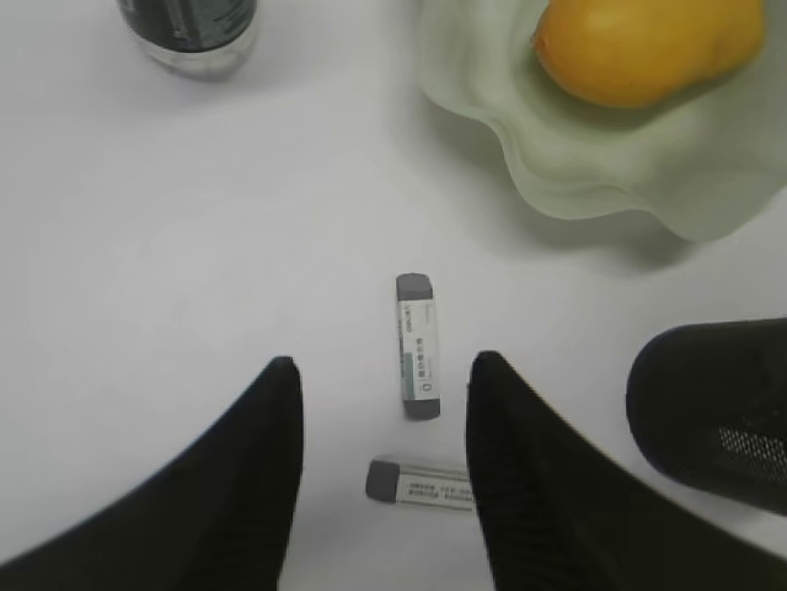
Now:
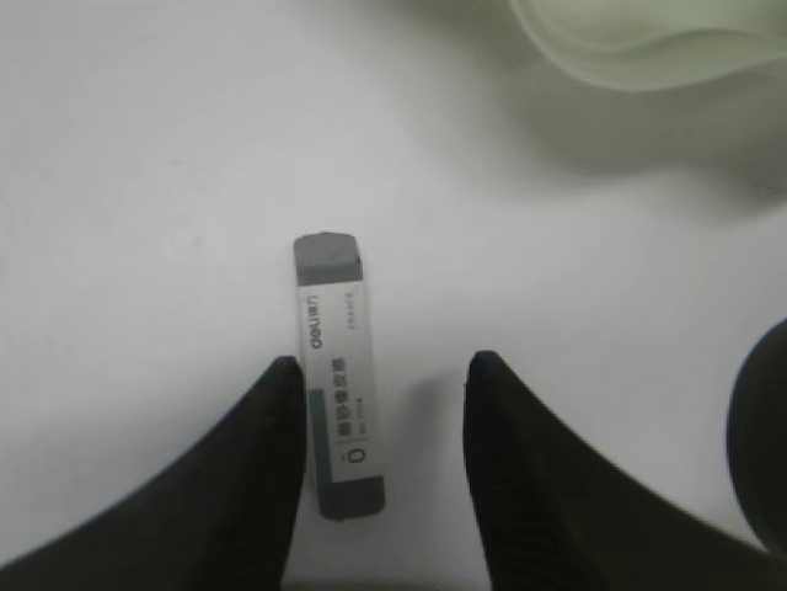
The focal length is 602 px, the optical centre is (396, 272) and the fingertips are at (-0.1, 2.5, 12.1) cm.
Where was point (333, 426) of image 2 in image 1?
[416, 372]
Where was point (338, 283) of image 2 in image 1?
[421, 300]
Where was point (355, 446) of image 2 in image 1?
[426, 382]
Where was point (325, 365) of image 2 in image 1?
[413, 341]
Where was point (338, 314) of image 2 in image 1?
[421, 316]
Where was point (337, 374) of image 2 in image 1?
[419, 346]
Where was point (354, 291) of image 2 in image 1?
[429, 304]
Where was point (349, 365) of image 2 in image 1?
[425, 341]
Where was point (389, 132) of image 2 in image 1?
[448, 223]
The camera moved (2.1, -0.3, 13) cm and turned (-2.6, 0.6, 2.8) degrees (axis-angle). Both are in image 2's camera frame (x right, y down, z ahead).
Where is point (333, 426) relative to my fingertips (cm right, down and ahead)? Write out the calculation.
Same point in image 1: (416, 372)
Lens distortion: small
Without the rotation = (416, 372) rotated by (2.6, -0.6, -2.8) degrees = (414, 343)
Disparity in y = 343 - 426 = -83 px
Pixels from centre = 343 - 272 = 71 px
Depth = (focal length × move down - pixels from centre × move ahead) / disparity = (602 × (-0.3) - 71 × 13) / (-83) = (-180.6 - 923) / (-83) = -1103.6 / (-83) = 13.3 cm
Right of the camera = (x - centre x) × depth / focal length = (333 - 396) × 13.3 / 602 = -1.4 cm
Down from the camera = (y - centre y) × depth / focal length = (426 - 272) × 13.3 / 602 = 3.4 cm
Offset = (right, down, depth) - fingertips = (-1.4, 3.4, 13.3) - (-0.1, 2.5, 12.1) = (-1.3, 0.9, 1.2) cm
Would closing now pinch that exact spot? maybe
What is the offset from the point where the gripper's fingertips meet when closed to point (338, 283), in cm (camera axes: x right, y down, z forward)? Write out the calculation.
Same point in image 1: (421, 300)
Lens distortion: small
Without the rotation = (421, 300) rotated by (2.6, -0.6, -2.8) degrees = (415, 272)
Disparity in x = 415 - 338 = 77 px
Pixels from centre = 415 - 396 = 19 px
Depth = (focal length × move right - pixels from centre × move ahead) / disparity = (602 × 2.1 - 19 × 13) / 77 = (1264.2 - 247) / 77 = 1017.2 / 77 = 13.2 cm
Right of the camera = (x - centre x) × depth / focal length = (338 - 396) × 13.2 / 602 = -1.3 cm
Down from the camera = (y - centre y) × depth / focal length = (283 - 272) × 13.2 / 602 = 0.2 cm
Offset = (right, down, depth) - fingertips = (-1.3, 0.2, 13.2) - (-0.1, 2.5, 12.1) = (-1.2, -2.3, 1.1) cm
Would closing now pinch that exact spot? no
